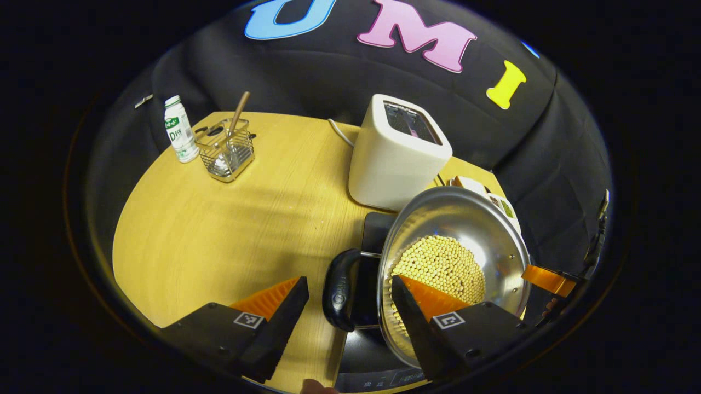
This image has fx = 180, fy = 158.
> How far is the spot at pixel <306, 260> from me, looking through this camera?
about 24.4 cm
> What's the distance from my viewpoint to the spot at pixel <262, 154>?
about 35.4 cm
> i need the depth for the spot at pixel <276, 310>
about 8.2 cm
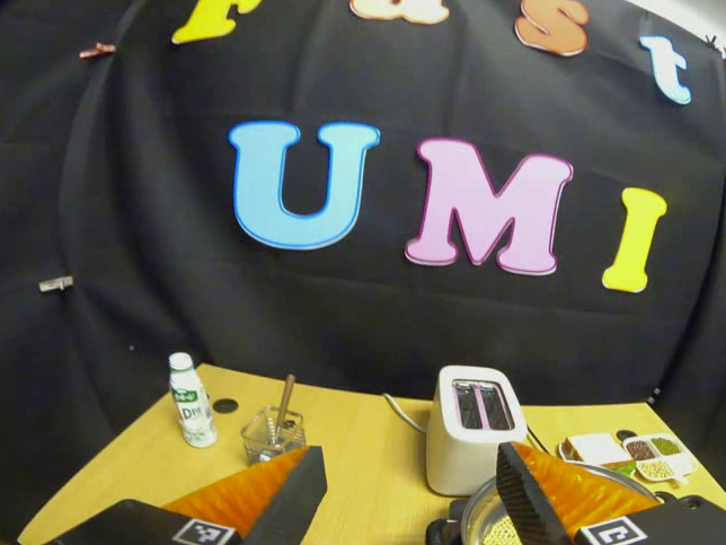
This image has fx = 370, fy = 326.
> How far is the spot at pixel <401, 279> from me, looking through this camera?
about 82.6 cm
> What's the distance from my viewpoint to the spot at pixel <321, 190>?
about 78.2 cm
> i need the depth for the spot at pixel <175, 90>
about 74.6 cm
